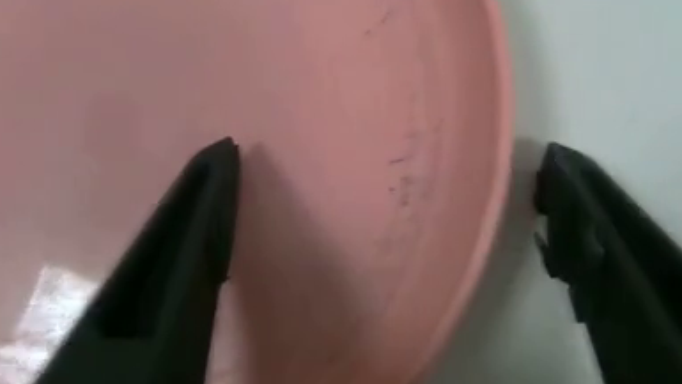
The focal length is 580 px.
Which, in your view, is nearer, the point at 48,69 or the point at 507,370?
the point at 507,370

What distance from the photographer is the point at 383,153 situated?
0.13m

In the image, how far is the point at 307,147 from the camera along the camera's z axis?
135 mm

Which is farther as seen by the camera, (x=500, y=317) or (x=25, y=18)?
(x=25, y=18)

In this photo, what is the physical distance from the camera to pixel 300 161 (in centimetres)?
13.4

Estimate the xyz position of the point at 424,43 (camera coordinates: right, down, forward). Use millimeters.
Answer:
(18, -33, 129)

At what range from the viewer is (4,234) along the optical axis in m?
0.14

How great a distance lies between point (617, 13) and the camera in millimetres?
126

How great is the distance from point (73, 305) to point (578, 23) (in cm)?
13.0

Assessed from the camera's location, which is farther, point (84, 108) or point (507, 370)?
point (84, 108)

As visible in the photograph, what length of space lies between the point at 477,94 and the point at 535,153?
18 mm

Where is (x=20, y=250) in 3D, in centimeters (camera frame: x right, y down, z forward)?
(-7.7, 1.4, 13.9)

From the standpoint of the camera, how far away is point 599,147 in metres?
0.12

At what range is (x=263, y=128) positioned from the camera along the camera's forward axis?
0.448 ft

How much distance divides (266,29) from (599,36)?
0.08m

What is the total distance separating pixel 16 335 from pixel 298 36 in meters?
0.09

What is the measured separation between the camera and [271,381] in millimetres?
126

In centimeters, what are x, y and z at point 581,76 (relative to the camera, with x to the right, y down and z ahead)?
(5.2, -2.5, 12.5)

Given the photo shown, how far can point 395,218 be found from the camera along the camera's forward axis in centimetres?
12.8

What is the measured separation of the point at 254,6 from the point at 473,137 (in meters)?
0.06
